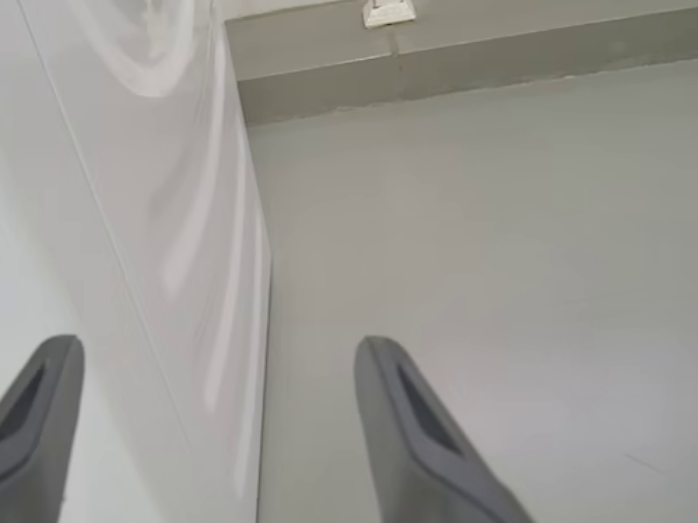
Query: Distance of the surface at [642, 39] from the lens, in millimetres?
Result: Maybe 938 mm.
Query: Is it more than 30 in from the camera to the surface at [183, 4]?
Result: No
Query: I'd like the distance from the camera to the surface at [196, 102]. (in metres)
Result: 0.432 m, roughly.
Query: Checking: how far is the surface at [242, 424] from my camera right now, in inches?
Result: Estimated at 19.1 in.
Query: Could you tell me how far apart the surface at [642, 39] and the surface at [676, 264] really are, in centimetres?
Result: Roughly 38.5 cm in a straight line.
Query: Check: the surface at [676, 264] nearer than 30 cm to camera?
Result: No
